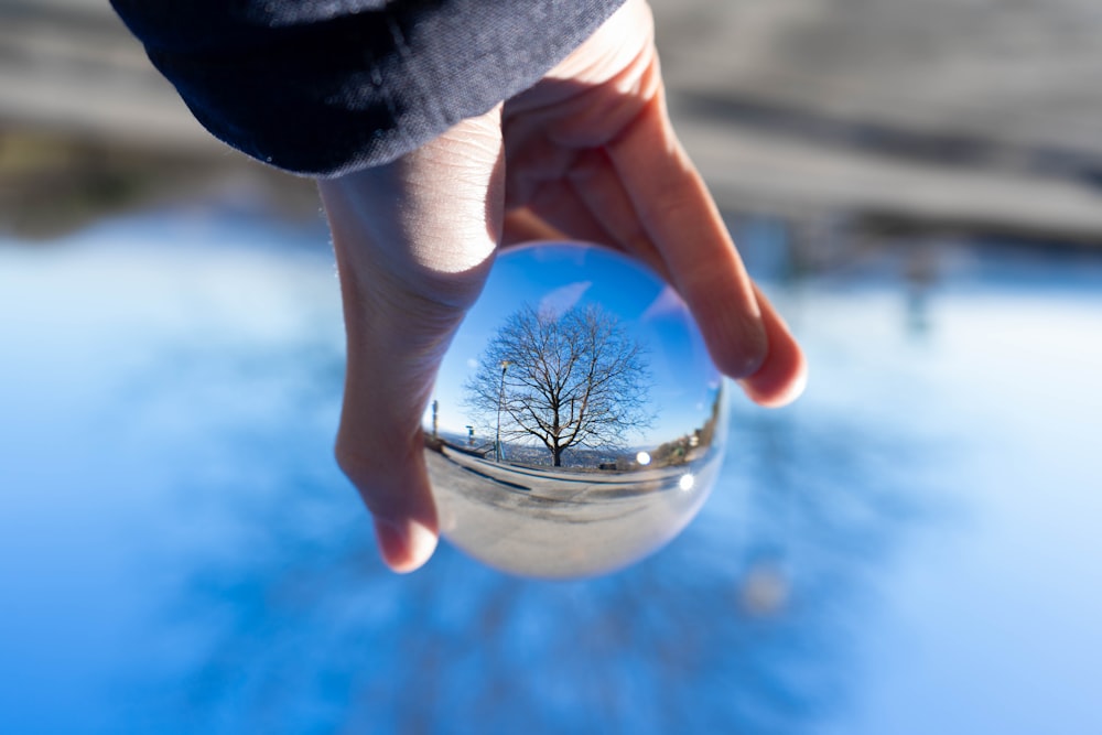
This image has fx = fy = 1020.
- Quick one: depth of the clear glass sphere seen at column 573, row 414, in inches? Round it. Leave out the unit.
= 9
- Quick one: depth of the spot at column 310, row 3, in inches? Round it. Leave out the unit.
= 6
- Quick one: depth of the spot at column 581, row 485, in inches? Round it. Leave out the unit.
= 9
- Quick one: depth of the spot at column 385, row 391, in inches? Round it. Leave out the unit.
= 9
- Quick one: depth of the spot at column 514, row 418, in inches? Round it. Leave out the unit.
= 9
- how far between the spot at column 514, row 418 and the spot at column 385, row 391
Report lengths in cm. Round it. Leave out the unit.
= 3
